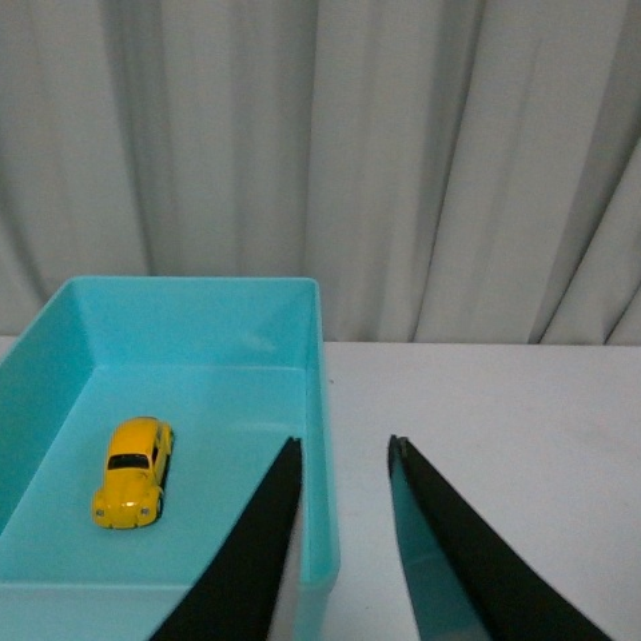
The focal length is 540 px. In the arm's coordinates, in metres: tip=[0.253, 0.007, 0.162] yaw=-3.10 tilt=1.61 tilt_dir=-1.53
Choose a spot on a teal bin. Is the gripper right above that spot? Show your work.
Teal bin: at (323, 442)
Going straight down, the gripper lands: below the picture
Offset right in the picture ≈ 0.015 m
Offset up in the picture ≈ 0.175 m
Picture right, in the arm's axes = (cos(yaw), sin(yaw)) = (cos(-3.10), sin(-3.10)) = (-0.999, -0.042)
Picture up, in the arm's axes = (-sin(yaw), cos(yaw)) = (0.042, -0.999)
Move = offset right * picture right + offset up * picture up = 0.015 * (-0.999, -0.042) + 0.175 * (0.042, -0.999) = (-0.008, -0.175) m
Target = tip + move = (0.253, 0.007) + (-0.008, -0.175) = (0.245, -0.168) m
Distance to move = sqrt((-0.008)^2 + (-0.175)^2) = 0.175 m
Lined up (within 0.02 m)? 0.175 >= 0.02, so no
